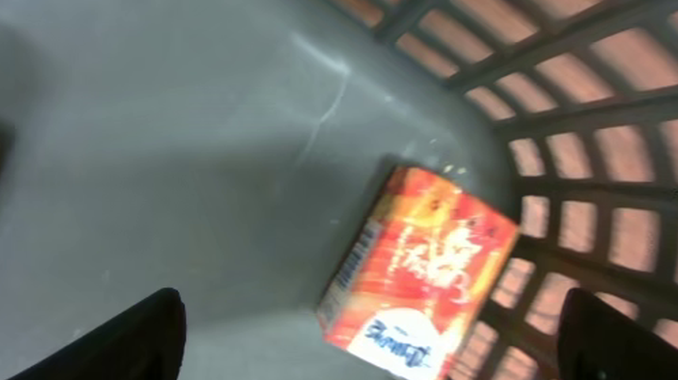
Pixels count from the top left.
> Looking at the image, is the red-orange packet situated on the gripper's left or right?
right
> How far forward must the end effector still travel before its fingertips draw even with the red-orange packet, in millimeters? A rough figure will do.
60 millimetres
